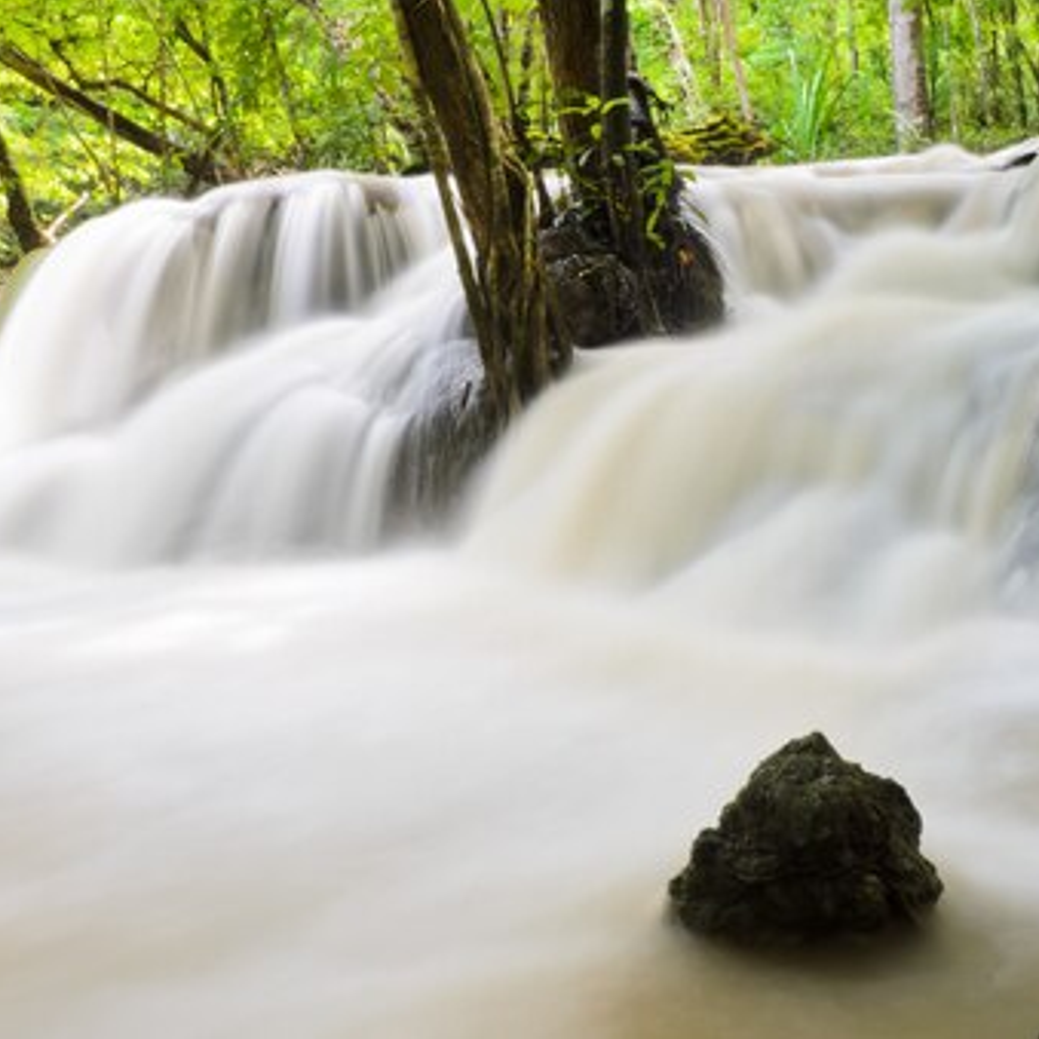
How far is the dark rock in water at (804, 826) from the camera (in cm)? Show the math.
Edges: (669, 884), (943, 884)
Actual size ≈ 30.4 cm
Size in the image = 943 - 669 = 274 px
Focal length ≈ 1200 px
Distance from the camera = focal length · actual size / size in the image = 1200 · 30.4 / 274 = 133.1 cm
